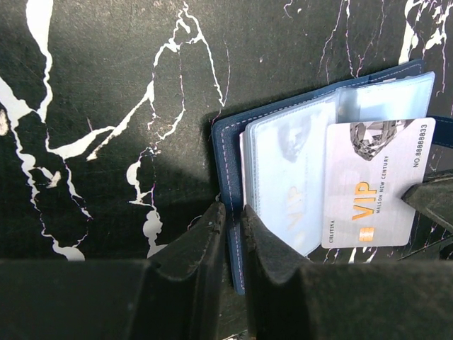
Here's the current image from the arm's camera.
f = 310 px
need width of the pale credit card at (x=377, y=150)
I need it in cm.
5.1 centimeters
Which is closer to the camera if you compare the wallet at (x=452, y=130) and the pale credit card at (x=377, y=150)?
the pale credit card
